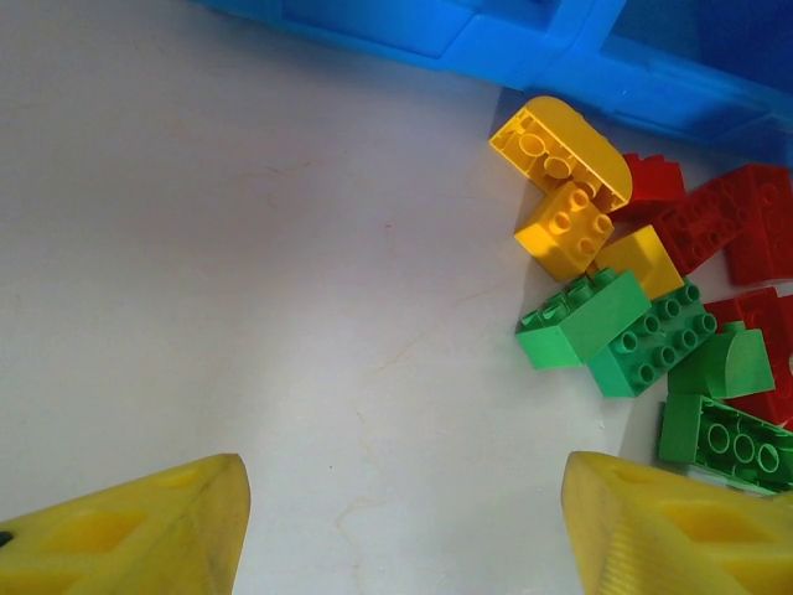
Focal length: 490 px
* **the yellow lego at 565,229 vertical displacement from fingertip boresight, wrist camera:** Up: 0.7 cm
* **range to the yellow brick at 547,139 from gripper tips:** 17.2 cm
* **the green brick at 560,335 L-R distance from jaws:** Right: 6.2 cm
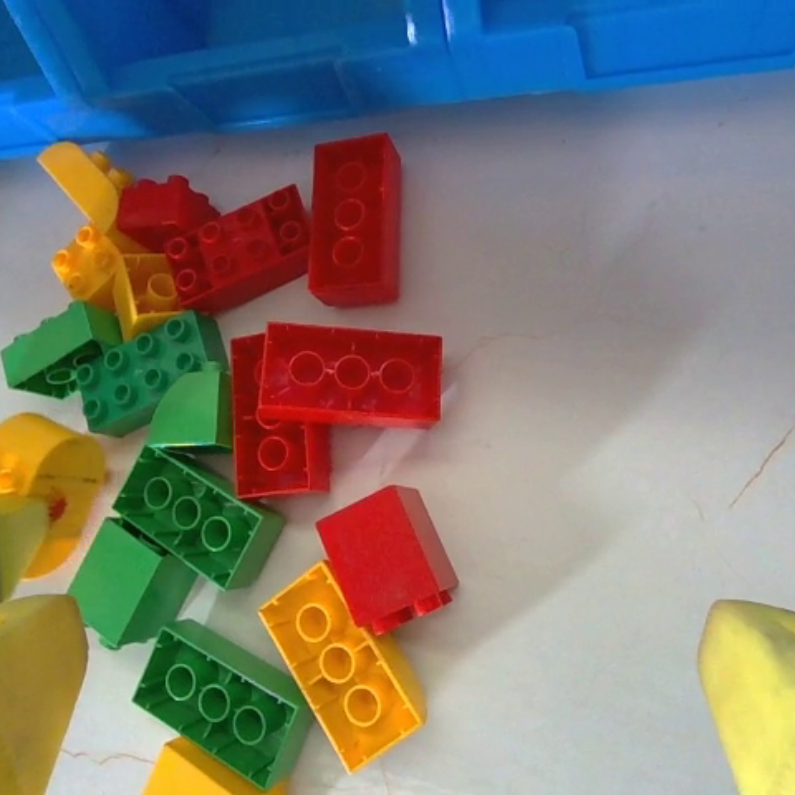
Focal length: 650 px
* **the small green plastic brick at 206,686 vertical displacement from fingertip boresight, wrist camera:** Down: 12.9 cm
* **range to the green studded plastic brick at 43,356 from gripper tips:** 24.2 cm
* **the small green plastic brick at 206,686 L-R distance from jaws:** Left: 6.8 cm
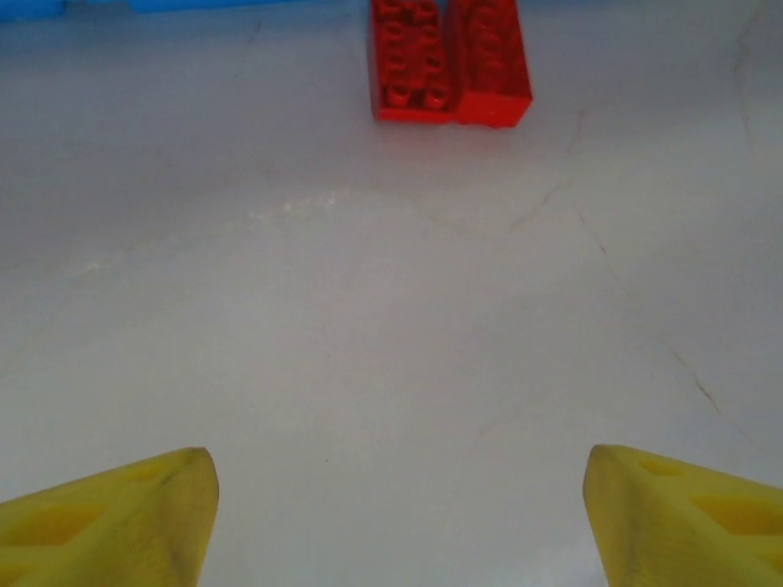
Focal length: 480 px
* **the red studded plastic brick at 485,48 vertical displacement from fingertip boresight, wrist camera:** Up: 7.8 cm
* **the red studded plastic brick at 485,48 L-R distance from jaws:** Right: 4.0 cm
